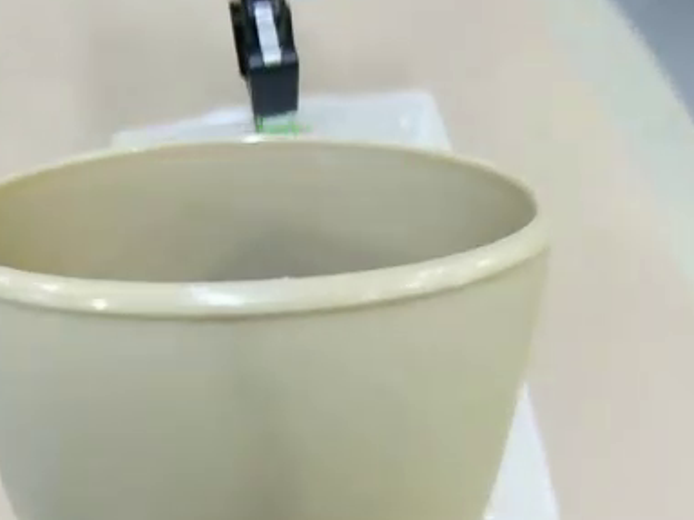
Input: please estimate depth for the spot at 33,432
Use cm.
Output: ~6.4 centimetres
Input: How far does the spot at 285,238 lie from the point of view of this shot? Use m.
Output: ~0.134 metres
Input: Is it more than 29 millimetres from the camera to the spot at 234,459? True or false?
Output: true
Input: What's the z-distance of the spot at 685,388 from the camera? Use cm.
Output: ~43.5 centimetres
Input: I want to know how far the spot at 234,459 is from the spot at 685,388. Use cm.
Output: ~46.3 centimetres
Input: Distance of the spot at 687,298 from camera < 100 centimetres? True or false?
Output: true
